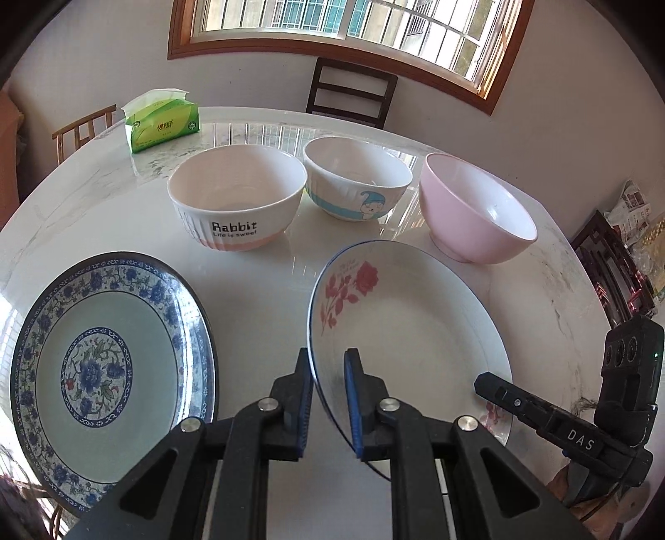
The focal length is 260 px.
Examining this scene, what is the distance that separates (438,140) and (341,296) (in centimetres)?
121.7

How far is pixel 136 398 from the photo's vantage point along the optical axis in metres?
0.115

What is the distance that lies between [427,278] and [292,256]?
0.116 meters

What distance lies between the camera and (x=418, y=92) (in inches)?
32.21

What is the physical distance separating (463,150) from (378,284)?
4.113 feet

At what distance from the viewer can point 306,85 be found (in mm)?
817

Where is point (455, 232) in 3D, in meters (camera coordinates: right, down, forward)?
(0.119, -0.051, 0.213)

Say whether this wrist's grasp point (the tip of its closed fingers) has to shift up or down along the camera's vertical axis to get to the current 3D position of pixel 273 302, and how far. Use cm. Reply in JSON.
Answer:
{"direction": "up", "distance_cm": 2.3}

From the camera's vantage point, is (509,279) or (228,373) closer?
(228,373)

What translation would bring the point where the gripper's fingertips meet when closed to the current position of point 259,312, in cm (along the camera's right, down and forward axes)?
(-4.9, -1.6, 5.1)

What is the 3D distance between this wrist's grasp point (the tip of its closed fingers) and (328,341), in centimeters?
1.0

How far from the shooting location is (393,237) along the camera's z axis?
26.6 centimetres

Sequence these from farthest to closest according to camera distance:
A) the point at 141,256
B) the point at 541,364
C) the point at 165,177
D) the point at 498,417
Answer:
the point at 165,177
the point at 541,364
the point at 141,256
the point at 498,417

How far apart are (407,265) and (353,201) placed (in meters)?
0.075

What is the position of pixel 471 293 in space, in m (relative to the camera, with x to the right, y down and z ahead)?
(0.122, 0.006, 0.193)

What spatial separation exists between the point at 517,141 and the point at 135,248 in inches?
62.19

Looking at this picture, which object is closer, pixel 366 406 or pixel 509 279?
pixel 366 406

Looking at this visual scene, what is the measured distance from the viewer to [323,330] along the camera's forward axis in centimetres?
13.6

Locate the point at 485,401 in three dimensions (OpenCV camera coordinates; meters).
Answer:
(0.119, 0.086, 0.152)

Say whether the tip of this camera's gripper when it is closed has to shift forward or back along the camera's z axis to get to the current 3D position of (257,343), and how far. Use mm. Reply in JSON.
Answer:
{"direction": "forward", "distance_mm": 37}

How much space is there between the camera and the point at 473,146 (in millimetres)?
992

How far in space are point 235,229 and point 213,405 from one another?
0.371ft

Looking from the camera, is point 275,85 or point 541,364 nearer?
point 541,364

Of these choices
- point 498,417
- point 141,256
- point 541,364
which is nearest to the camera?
point 498,417

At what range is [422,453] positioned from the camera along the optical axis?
0.180ft

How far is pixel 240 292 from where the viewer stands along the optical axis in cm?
18.8

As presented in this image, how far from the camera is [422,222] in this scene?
0.299 metres
